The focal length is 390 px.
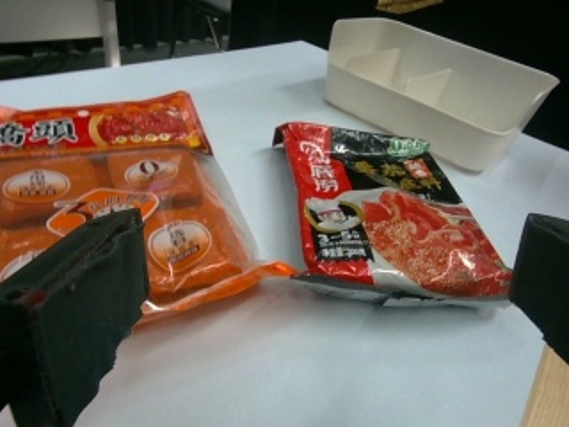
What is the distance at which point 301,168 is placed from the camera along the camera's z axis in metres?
0.293

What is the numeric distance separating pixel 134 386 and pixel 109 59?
1.778m

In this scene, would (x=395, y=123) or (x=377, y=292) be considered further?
(x=395, y=123)

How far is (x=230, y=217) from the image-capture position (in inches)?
9.96

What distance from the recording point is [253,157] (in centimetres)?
34.7

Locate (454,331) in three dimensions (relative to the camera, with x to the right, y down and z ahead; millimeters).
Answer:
(103, 72, 230)

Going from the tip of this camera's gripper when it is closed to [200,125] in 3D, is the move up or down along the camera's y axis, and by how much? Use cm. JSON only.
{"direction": "up", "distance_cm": 8.6}

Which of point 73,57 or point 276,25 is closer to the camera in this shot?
point 276,25

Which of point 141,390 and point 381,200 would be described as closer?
point 141,390

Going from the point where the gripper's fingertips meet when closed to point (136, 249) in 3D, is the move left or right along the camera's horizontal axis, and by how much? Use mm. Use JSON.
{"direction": "left", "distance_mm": 43}

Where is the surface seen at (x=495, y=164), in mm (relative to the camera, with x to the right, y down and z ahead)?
(238, -55, 428)

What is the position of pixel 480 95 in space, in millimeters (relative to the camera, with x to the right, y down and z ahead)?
(243, -146, 469)

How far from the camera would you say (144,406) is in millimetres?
166

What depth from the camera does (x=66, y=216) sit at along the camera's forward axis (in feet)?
0.714

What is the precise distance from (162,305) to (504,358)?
19.5 cm

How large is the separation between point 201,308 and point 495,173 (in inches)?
13.91

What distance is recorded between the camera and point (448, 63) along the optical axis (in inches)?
18.89

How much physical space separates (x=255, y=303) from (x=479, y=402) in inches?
5.07

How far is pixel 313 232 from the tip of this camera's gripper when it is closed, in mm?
118

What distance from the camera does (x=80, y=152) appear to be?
0.937 feet

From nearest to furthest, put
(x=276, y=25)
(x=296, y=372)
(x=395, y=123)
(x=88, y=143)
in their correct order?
(x=296, y=372)
(x=88, y=143)
(x=395, y=123)
(x=276, y=25)

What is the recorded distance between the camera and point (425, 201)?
0.927 ft

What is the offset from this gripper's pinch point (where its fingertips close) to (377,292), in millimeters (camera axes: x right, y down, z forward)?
(38, 37, 97)

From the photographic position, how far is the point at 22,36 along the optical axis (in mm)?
1441

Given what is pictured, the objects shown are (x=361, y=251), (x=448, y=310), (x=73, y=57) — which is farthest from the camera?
(x=73, y=57)

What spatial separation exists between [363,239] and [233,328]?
87mm

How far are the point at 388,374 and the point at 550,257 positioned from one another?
14.6 centimetres
